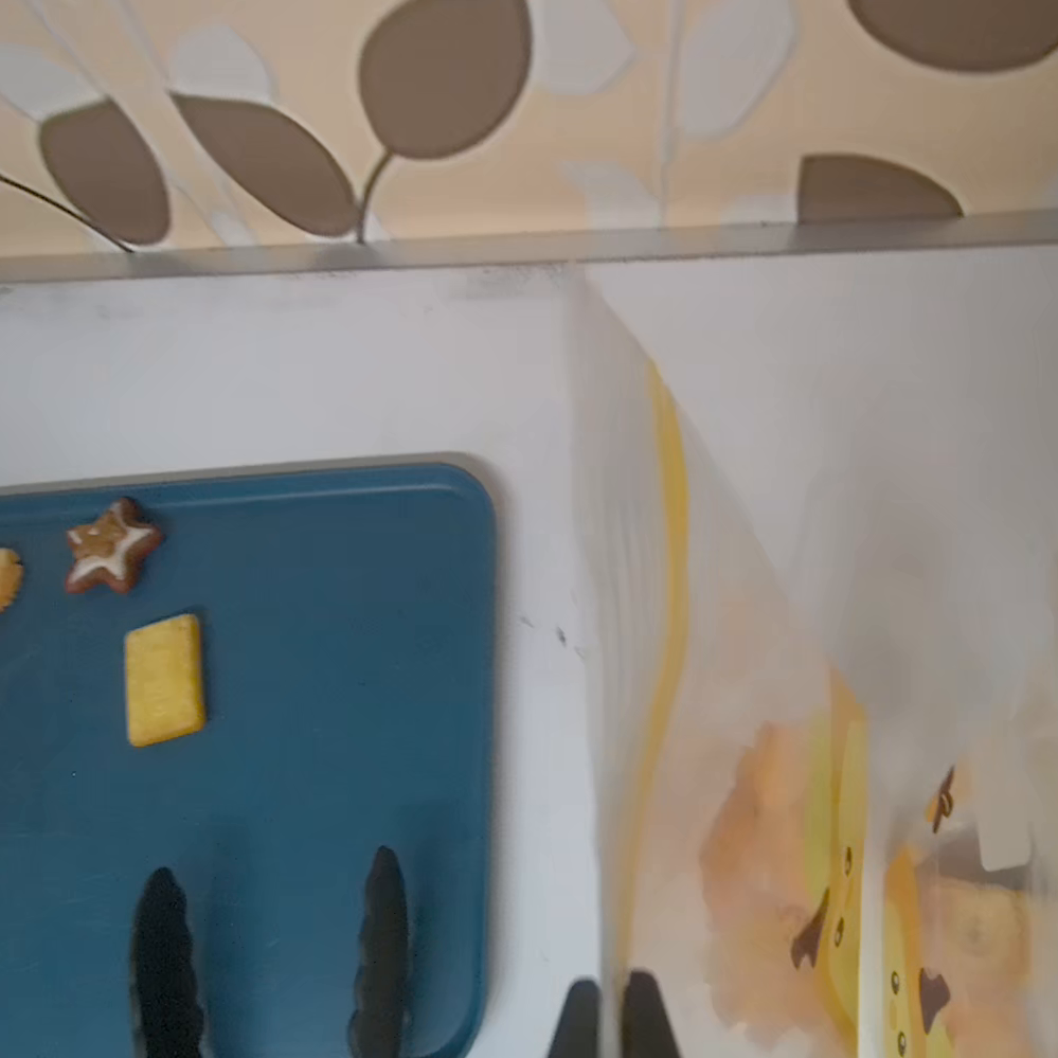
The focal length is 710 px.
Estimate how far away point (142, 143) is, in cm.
39.0
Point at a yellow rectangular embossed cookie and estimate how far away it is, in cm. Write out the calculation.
Position in the image: (164, 646)
Opposite edges: (160, 620), (167, 740)
Size in pixels = sqrt((167 - 160)**2 + (740 - 620)**2) = 120 px
Physical size ~ 5.7 cm
Distance = focal length * physical size / size in pixels = 710 * 5.7 / 120 = 33.7 cm
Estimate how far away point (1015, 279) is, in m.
0.397
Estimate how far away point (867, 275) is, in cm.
40.9
